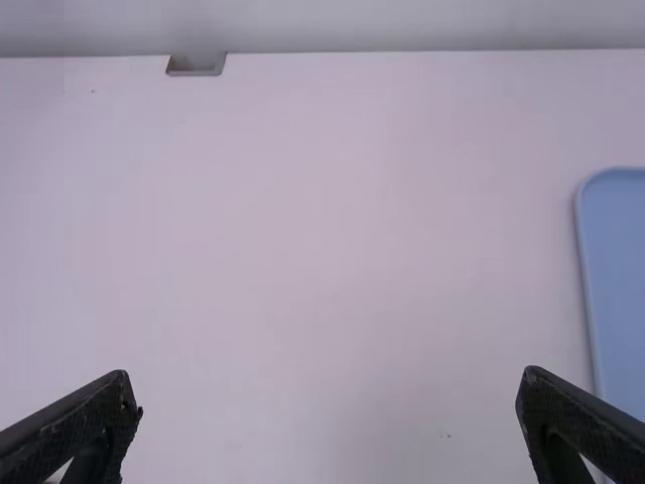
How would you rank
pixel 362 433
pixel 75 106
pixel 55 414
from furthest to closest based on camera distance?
pixel 75 106 > pixel 362 433 > pixel 55 414

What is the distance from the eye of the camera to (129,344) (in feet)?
1.010

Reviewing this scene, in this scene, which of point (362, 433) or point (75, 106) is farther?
point (75, 106)

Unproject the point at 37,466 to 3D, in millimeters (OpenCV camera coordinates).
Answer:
(-47, 36, 65)

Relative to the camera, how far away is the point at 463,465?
0.823 ft

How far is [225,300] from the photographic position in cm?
31.3

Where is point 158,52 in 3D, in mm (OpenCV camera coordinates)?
(-194, -228, 460)

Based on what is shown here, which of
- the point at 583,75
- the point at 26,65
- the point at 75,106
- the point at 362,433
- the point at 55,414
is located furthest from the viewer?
the point at 26,65

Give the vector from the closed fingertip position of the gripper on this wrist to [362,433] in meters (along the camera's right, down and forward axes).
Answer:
(0.025, 0.091, 0.170)

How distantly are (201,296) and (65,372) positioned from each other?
0.119m

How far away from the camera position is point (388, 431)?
0.865 ft

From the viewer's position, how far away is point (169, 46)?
1.481 feet

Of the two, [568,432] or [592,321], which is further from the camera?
[592,321]

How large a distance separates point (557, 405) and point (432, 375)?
8.10 inches

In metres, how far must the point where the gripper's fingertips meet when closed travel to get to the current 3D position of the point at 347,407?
0.194

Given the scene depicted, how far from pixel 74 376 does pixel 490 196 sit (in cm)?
35.9

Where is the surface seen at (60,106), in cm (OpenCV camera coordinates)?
(-28.3, -15.1, 42.1)

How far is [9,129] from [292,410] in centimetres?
41.8

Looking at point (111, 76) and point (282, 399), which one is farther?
point (111, 76)

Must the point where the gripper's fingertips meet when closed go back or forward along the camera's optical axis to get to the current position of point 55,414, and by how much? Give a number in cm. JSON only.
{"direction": "back", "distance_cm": 2.4}

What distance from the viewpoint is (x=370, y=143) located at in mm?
356

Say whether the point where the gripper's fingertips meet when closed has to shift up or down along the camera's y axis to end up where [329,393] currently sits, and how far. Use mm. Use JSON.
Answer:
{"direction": "down", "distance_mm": 68}

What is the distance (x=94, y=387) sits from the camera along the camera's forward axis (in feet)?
0.267

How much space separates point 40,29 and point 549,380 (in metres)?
0.595

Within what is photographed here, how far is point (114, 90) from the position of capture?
42.2 centimetres

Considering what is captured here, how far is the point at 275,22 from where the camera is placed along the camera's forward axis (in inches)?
16.14

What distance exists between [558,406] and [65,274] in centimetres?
37.6
